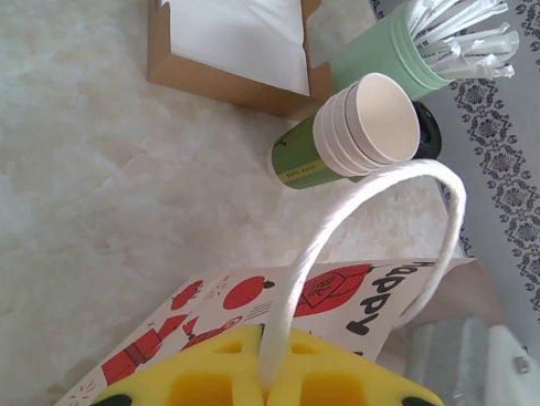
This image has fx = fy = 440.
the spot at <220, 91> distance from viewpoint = 46cm
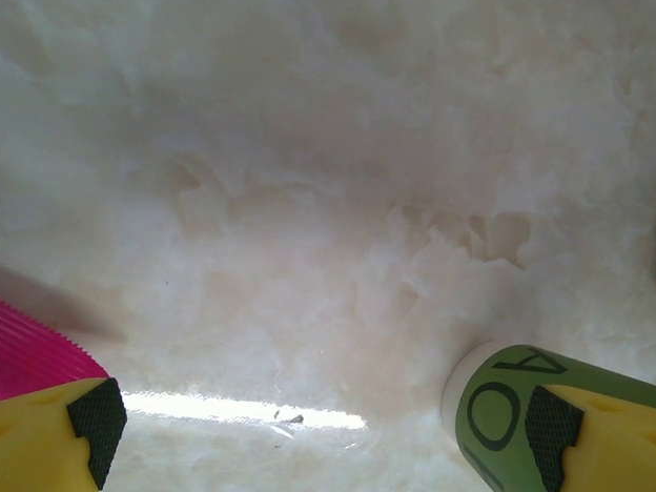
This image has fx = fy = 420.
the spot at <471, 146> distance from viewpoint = 19cm
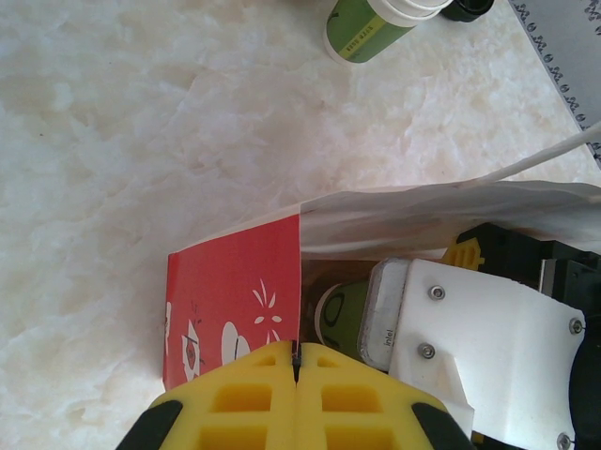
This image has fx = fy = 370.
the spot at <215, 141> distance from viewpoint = 36cm
